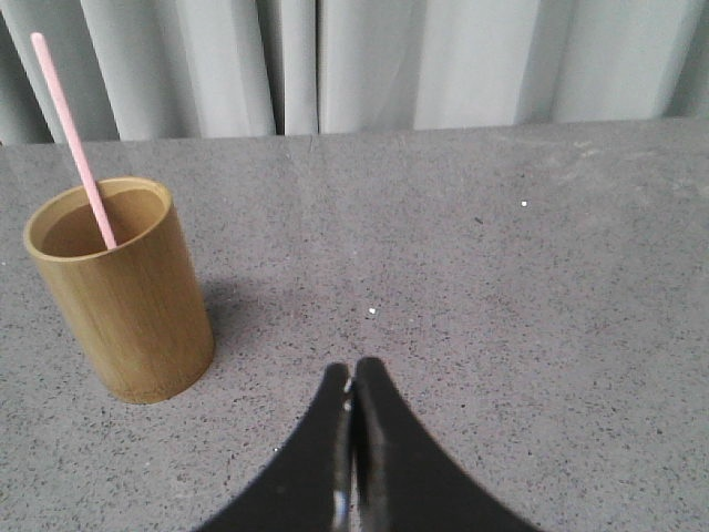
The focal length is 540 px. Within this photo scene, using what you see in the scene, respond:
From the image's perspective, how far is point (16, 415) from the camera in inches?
14.35

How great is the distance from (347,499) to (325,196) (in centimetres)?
49.5

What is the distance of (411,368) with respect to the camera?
382mm

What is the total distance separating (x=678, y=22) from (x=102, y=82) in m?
0.66

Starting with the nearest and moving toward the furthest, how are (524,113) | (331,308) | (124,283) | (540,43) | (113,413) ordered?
(124,283) → (113,413) → (331,308) → (540,43) → (524,113)

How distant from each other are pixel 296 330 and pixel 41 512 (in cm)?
19.0

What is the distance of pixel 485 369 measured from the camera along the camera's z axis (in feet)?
1.24

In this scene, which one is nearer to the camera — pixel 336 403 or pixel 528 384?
pixel 336 403

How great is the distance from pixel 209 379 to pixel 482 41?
466 mm

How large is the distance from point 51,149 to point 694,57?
75.9 centimetres

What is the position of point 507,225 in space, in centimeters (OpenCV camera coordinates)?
(14.5, -2.6, 50.4)

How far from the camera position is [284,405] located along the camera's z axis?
363 millimetres

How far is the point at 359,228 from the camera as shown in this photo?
51.0cm

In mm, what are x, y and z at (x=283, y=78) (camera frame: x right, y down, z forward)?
(-78, -201, 630)

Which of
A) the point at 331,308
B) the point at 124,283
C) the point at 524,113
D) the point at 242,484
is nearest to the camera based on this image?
the point at 124,283

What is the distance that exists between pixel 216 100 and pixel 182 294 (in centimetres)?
37.2

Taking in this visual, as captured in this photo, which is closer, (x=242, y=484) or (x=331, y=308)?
(x=242, y=484)

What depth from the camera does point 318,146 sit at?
2.080ft

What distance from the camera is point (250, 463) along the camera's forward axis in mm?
331

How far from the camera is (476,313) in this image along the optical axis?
42.0 centimetres

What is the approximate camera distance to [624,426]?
34.1cm

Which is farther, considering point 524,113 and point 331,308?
point 524,113

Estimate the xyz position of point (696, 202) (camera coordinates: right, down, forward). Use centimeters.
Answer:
(32.6, -4.8, 52.0)
